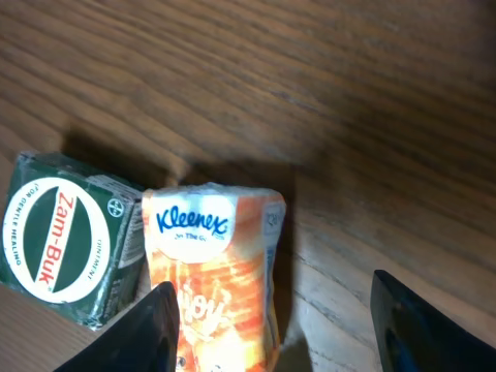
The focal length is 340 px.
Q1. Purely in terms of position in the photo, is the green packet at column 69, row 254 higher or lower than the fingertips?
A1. The green packet at column 69, row 254 is higher in the photo.

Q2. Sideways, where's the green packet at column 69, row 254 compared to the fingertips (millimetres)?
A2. Just about 86 millimetres left.

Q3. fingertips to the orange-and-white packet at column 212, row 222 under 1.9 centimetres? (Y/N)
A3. N

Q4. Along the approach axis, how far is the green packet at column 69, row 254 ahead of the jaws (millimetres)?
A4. Approximately 48 millimetres.

